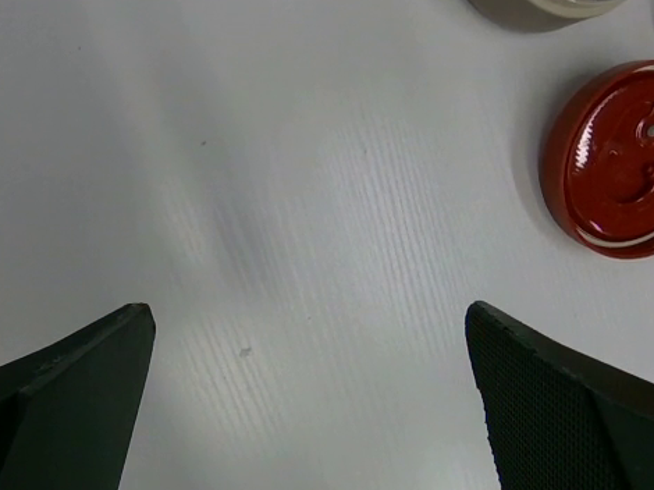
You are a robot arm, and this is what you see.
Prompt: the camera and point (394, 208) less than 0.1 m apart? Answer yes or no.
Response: No.

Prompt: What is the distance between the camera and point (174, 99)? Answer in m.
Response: 0.258 m.

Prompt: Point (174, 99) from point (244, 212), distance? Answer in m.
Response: 0.064 m.

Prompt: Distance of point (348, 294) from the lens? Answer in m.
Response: 0.295 m.

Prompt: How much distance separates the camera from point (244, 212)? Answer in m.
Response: 0.273 m.

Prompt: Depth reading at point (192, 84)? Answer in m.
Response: 0.260 m.

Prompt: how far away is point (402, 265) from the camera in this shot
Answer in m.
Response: 0.305 m.

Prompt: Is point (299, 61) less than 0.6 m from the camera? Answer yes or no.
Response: Yes.

